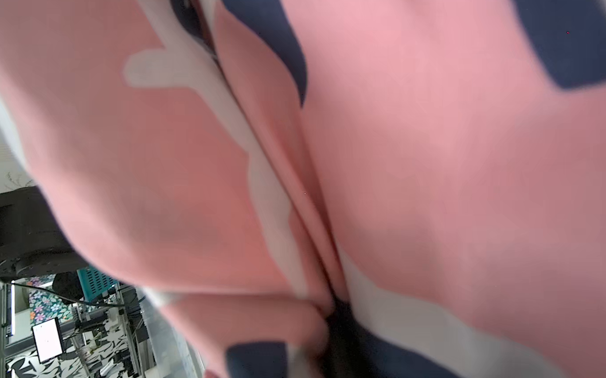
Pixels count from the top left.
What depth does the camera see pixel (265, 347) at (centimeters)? Roughly 6.4 cm from the viewpoint.
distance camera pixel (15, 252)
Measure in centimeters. Approximately 28.3 cm.
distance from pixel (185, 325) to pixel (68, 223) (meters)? Close to 0.030 m.
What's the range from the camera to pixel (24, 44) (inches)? Somewhere near 1.9 in.
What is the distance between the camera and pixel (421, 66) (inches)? It's 1.9 in away.
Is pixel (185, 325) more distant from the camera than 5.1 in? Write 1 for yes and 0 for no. 0
